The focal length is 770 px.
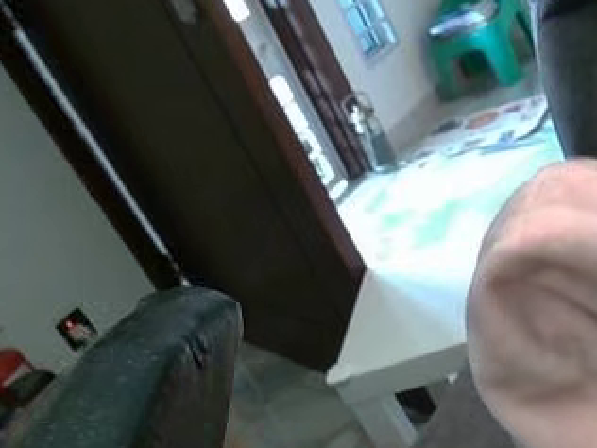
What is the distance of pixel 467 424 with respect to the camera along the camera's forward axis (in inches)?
20.28

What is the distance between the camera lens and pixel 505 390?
236 millimetres

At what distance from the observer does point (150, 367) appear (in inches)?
2.92

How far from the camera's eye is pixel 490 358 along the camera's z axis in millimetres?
235

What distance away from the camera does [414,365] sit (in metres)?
1.04

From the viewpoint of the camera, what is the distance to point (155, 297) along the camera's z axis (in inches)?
3.74
